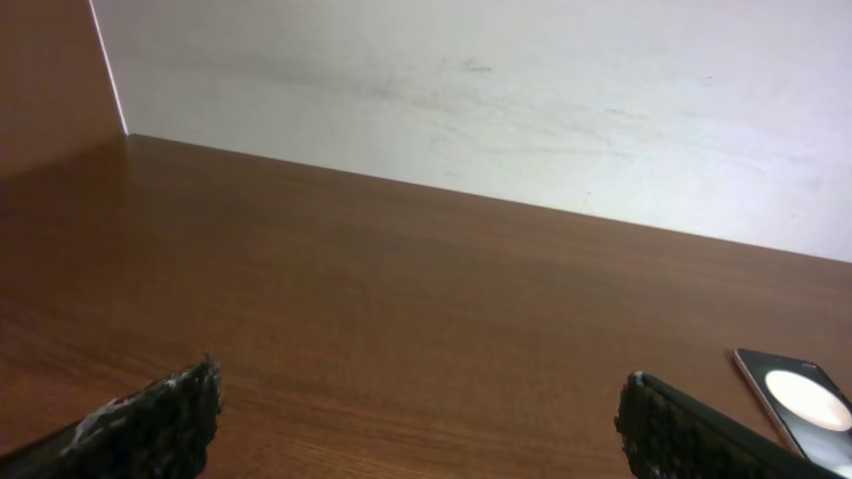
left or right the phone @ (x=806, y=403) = right
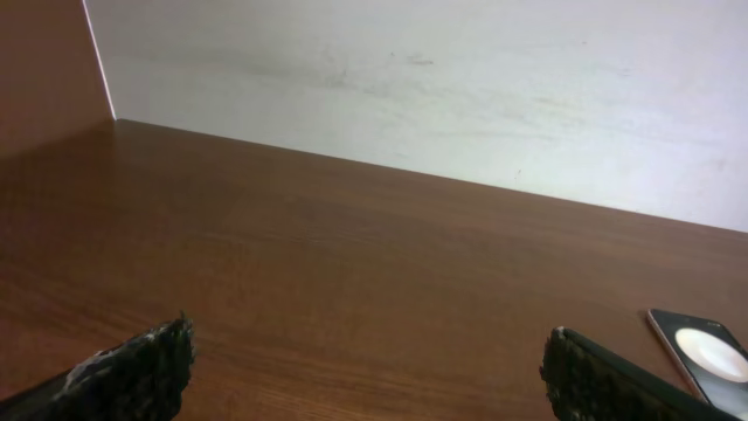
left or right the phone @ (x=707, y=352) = right
